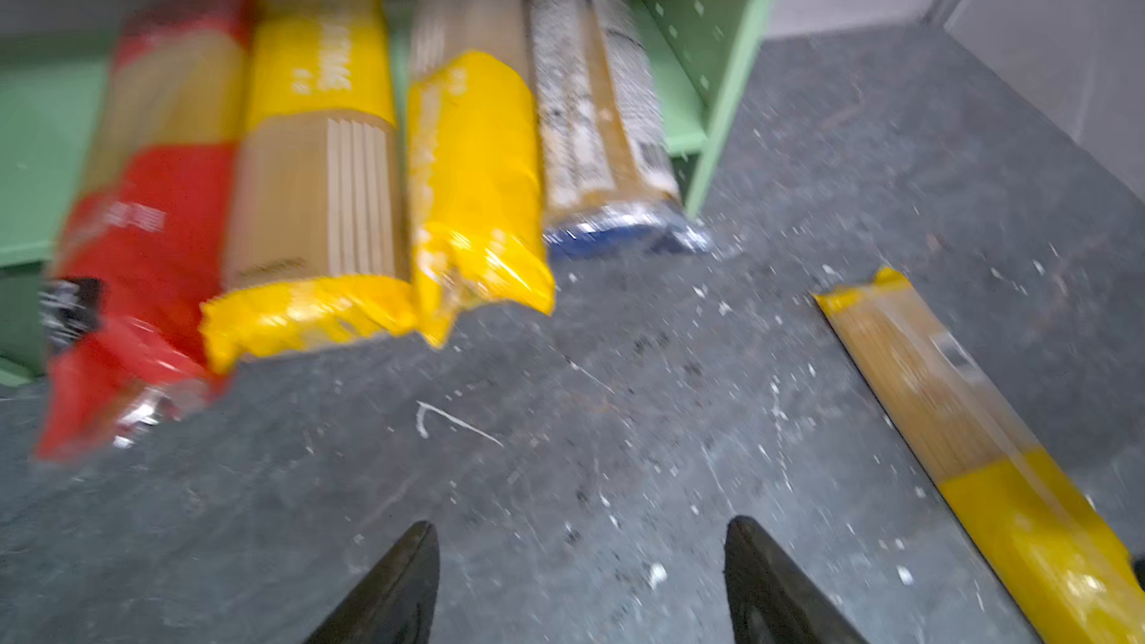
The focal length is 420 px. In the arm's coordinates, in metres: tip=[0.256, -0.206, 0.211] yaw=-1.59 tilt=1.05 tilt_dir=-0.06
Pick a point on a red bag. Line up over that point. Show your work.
Red bag: pixel (134, 273)
Spot straight below the gripper: (561, 587)
Offset right in the picture: about -0.171 m
Offset up in the picture: about 0.093 m
Picture right, in the arm's axes = (cos(yaw), sin(yaw)) = (cos(-1.59), sin(-1.59)) = (-0.019, -1.000)
Picture up, in the arm's axes = (-sin(yaw), cos(yaw)) = (1.000, -0.019)
Move = offset right * picture right + offset up * picture up = -0.171 * (-0.019, -1.000) + 0.093 * (1.000, -0.019) = (0.096, 0.169) m
New position = tip + move = (0.256, -0.206) + (0.096, 0.169) = (0.352, -0.037) m
Distance to move = sqrt(0.096^2 + 0.169^2) = 0.194 m
Lined up to begin with (within 0.02 m)? 0.194 >= 0.02, so no
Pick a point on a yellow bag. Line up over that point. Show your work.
Yellow bag: pixel (471, 115)
Spot straight below the gripper: (561, 587)
Offset right in the picture: about -0.053 m
Offset up in the picture: about 0.183 m
Picture right, in the arm's axes = (cos(yaw), sin(yaw)) = (cos(-1.59), sin(-1.59)) = (-0.019, -1.000)
Picture up, in the arm's axes = (-sin(yaw), cos(yaw)) = (1.000, -0.019)
Move = offset right * picture right + offset up * picture up = -0.053 * (-0.019, -1.000) + 0.183 * (1.000, -0.019) = (0.184, 0.050) m
New position = tip + move = (0.256, -0.206) + (0.184, 0.050) = (0.440, -0.156) m
Distance to move = sqrt(0.184^2 + 0.050^2) = 0.191 m
Lined up to begin with (within 0.02 m)? 0.191 >= 0.02, so no
